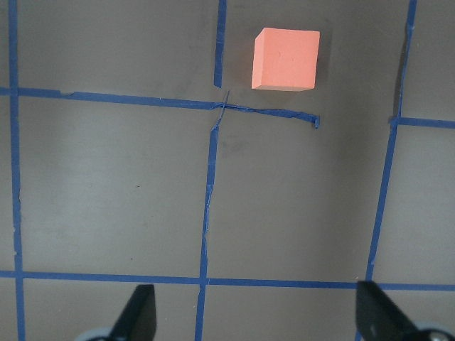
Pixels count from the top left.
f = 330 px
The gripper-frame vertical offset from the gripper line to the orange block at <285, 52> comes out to 16.4 cm up.
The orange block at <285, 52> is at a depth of 35.4 cm.
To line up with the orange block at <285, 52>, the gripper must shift right.
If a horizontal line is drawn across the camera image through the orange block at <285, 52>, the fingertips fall below it.
